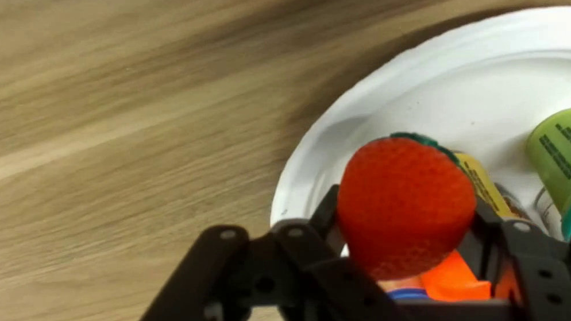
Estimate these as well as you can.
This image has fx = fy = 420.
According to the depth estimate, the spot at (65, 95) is 18.7 centimetres from the camera.
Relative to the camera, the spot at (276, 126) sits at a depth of 19.7 centimetres.
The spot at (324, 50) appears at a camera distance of 17.0 centimetres.
